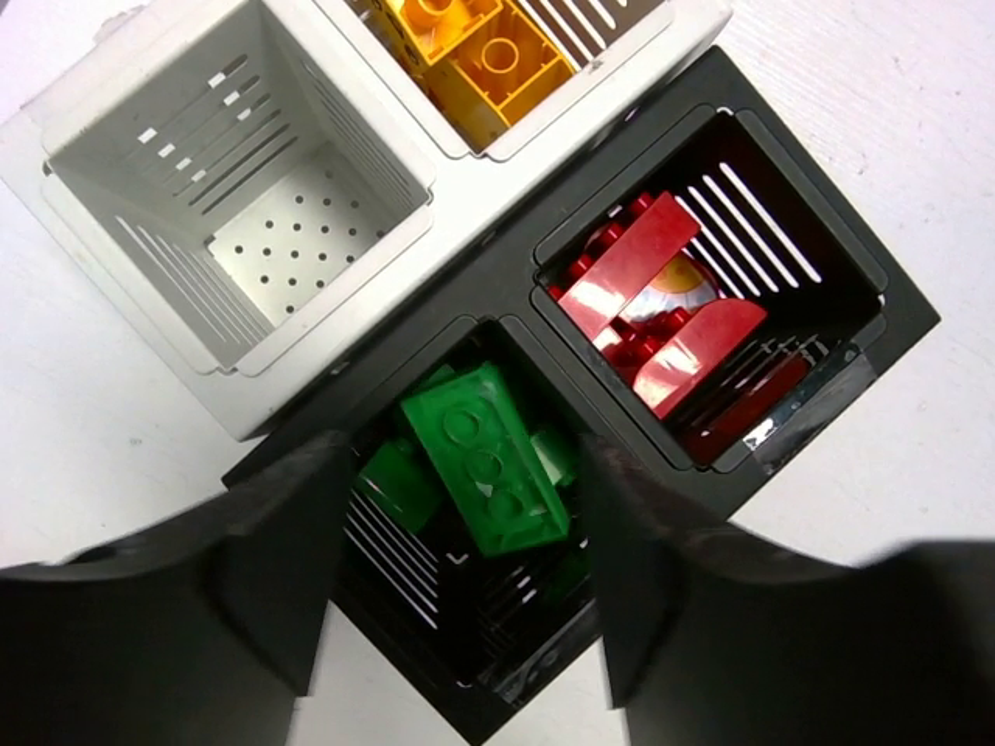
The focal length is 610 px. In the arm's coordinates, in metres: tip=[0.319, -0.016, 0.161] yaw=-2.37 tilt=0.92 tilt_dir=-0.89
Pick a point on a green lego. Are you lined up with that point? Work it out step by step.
Green lego: at (468, 426)
Where the gripper would land if lowered vertically: (456, 438)
Offset right in the picture ≈ 0.003 m
Offset up in the picture ≈ 0.004 m
Picture right, in the arm's axes = (cos(yaw), sin(yaw)) = (cos(-2.37), sin(-2.37)) = (-0.717, -0.697)
Picture up, in the arm's axes = (-sin(yaw), cos(yaw)) = (0.697, -0.717)
Move = offset right × picture right + offset up × picture up = 0.003 × (-0.717, -0.697) + 0.004 × (0.697, -0.717) = (0.001, -0.005) m
Target = tip + move = (0.319, -0.016) + (0.001, -0.005) = (0.320, -0.021) m
Distance to move = √(0.001² + (-0.005)²) = 0.005 m
Lined up (within 0.02 m)? 0.005 < 0.02, so yes
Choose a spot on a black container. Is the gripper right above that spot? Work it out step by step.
Black container: at (478, 630)
Where the gripper would land if lowered vertically: (456, 438)
Offset right in the picture ≈ 0.008 m
Offset up in the picture ≈ -0.064 m
Picture right, in the arm's axes = (cos(yaw), sin(yaw)) = (cos(-2.37), sin(-2.37)) = (-0.717, -0.697)
Picture up, in the arm's axes = (-sin(yaw), cos(yaw)) = (0.697, -0.717)
Move = offset right × picture right + offset up × picture up = 0.008 × (-0.717, -0.697) + (-0.064) × (0.697, -0.717) = (-0.050, 0.040) m
Target = tip + move = (0.319, -0.016) + (-0.050, 0.040) = (0.269, 0.024) m
Distance to move = √((-0.050)² + 0.040²) = 0.064 m
Lined up (within 0.02 m)? 0.064 ≥ 0.02, so no
